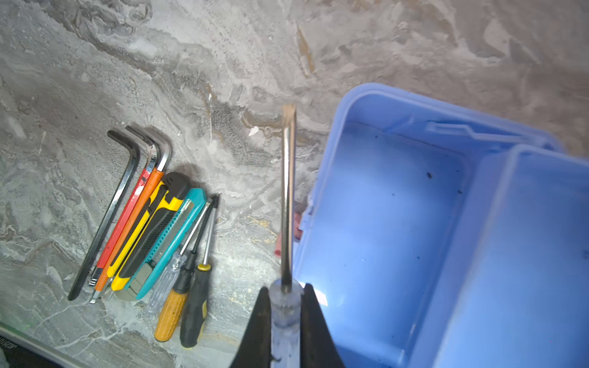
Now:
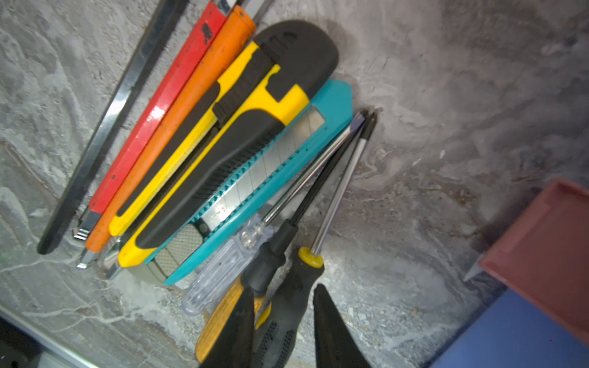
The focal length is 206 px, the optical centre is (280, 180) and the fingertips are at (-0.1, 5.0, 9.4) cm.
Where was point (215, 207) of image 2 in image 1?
[157, 252]
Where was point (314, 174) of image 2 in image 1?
[198, 227]
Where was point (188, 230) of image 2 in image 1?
[145, 266]
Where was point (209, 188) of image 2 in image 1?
[149, 242]
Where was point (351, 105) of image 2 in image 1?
[203, 196]
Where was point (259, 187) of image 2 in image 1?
[174, 238]
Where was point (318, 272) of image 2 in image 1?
[208, 273]
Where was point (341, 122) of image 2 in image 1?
[199, 204]
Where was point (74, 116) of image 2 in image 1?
[88, 221]
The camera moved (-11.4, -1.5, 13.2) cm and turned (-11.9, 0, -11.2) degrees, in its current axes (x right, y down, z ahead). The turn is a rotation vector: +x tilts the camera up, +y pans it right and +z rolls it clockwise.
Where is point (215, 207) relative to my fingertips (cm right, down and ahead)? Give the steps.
Match in image 1: (157, 252)
Lens distortion: small
With the camera's turn undone = (157, 252) rotated by (11.9, 0, 11.2) degrees = (154, 183)
Shift in x = 154 - 215 = -61 px
Pixels from centre = 154 - 280 = -126 px
Depth = (focal length * move right - pixels from centre * move ahead) / shift = (206 * (-11.4) - (-126) * 13.2) / (-61) = (-2348.4 - (-1663.2)) / (-61) = -685.2 / (-61) = 11.2 cm
Right of the camera = (x - centre x) * depth / focal length = (215 - 280) * 11.2 / 206 = -3.5 cm
Down from the camera = (y - centre y) * depth / focal length = (207 - 180) * 11.2 / 206 = 1.5 cm
From the fingertips = (right, down, depth) - fingertips = (-3.5, 1.5, 11.2) - (-0.1, 5.0, 9.4) = (-3.4, -3.5, 1.8) cm
Between the fingers? no
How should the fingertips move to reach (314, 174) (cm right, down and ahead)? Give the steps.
Match in image 1: (198, 227)
Lens distortion: small
With the camera's turn undone = (198, 227) rotated by (11.9, 0, 11.2) degrees = (196, 167)
Shift in x = 196 - 314 = -118 px
Pixels from centre = 196 - 280 = -84 px
Depth = (focal length * move right - pixels from centre * move ahead) / shift = (206 * (-11.4) - (-84) * 13.2) / (-118) = (-2348.4 - (-1108.8)) / (-118) = -1239.6 / (-118) = 10.5 cm
Right of the camera = (x - centre x) * depth / focal length = (314 - 280) * 10.5 / 206 = 1.7 cm
Down from the camera = (y - centre y) * depth / focal length = (174 - 180) * 10.5 / 206 = -0.3 cm
From the fingertips = (right, down, depth) - fingertips = (1.7, -0.3, 10.5) - (-0.1, 5.0, 9.4) = (1.8, -5.3, 1.1) cm
Between the fingers? no
